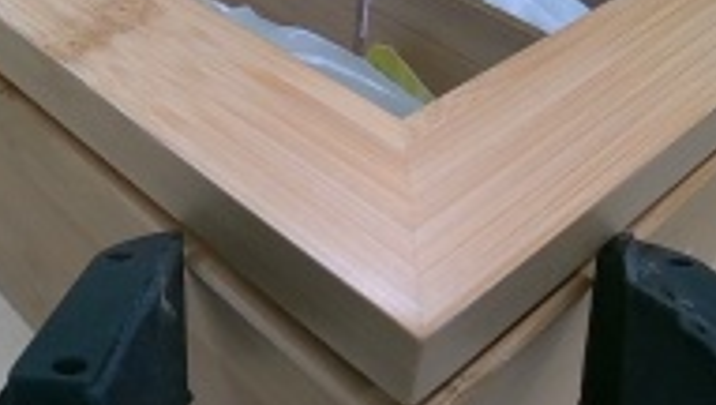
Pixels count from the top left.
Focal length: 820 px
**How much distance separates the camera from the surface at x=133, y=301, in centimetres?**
The surface at x=133, y=301 sits about 7.6 cm away.

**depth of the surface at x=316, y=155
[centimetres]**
It's about 8.5 cm away.

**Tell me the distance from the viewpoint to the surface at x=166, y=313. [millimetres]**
Approximately 82 mm.

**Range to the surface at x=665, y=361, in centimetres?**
The depth is 7.9 cm.

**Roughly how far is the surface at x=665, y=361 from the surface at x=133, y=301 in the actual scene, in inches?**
Somewhere around 2.0 in.

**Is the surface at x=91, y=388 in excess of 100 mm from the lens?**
no

